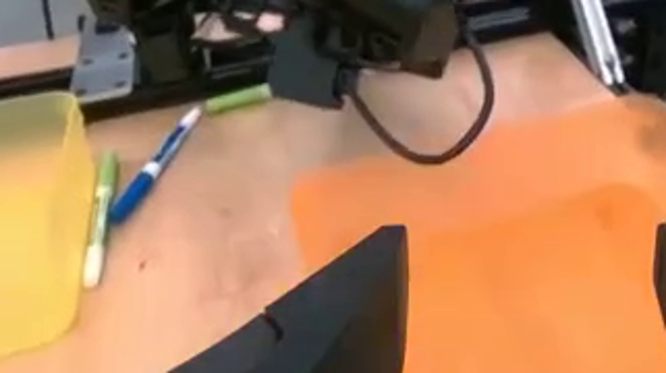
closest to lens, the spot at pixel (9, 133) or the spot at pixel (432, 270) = spot at pixel (432, 270)
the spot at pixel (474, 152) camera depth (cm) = 42.1
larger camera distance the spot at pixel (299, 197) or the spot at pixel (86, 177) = spot at pixel (86, 177)
